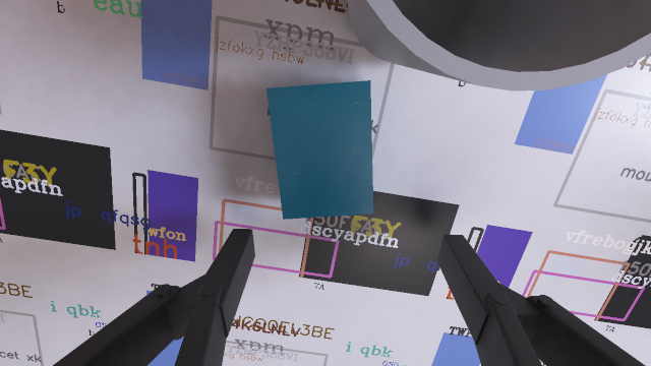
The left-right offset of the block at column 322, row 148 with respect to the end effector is 11 mm left.
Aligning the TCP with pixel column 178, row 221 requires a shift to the left.
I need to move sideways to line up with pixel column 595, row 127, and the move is 117 mm right.
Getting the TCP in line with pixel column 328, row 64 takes 9 mm left and 75 mm up.
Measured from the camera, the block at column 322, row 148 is 119 mm away.
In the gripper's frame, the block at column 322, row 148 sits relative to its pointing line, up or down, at 46 mm up.
